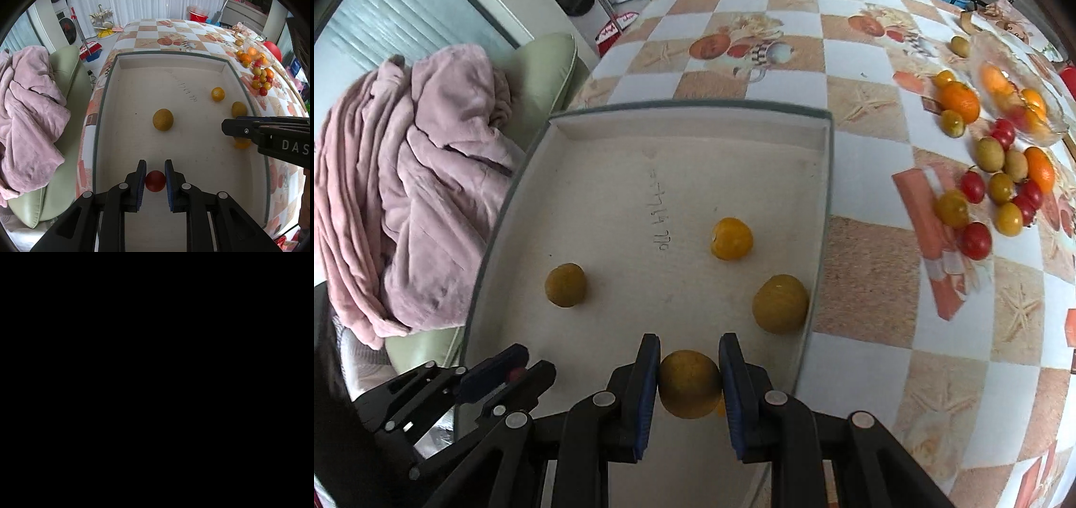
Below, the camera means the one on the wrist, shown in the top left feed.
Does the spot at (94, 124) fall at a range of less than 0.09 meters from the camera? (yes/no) No
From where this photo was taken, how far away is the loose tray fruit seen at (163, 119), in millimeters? 134 millimeters
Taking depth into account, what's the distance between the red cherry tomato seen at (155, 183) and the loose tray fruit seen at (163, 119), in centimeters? 7 centimeters
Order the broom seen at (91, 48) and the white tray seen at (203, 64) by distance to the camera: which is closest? The white tray
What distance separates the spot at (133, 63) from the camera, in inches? 7 inches
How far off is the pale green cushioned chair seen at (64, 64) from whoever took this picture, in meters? 0.40 meters
